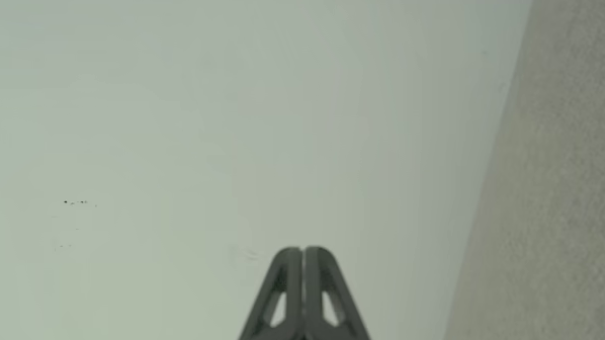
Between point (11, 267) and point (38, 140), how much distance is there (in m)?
0.198

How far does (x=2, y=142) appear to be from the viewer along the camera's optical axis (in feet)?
2.008

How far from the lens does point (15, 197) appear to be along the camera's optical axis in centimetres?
62.9

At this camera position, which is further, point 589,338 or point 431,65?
point 431,65

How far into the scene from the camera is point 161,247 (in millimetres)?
653

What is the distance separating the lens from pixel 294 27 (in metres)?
0.578

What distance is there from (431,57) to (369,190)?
17.5cm

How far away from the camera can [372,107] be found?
0.617 metres

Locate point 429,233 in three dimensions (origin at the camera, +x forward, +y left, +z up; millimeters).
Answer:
(657, -170, -85)

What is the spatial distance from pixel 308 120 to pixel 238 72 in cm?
10.1

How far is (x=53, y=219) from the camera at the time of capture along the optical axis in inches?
25.17

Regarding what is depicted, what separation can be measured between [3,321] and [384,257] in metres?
0.574

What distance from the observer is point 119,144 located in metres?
0.619

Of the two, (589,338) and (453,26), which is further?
(453,26)

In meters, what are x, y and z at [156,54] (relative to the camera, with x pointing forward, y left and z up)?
(0.589, 0.170, 0.133)

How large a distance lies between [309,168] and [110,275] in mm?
315

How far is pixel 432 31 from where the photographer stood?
57.9 cm

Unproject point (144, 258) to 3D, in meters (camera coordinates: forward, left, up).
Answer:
(0.662, 0.217, -0.120)

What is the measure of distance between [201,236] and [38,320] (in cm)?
29.8

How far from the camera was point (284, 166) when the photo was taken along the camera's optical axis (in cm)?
64.5
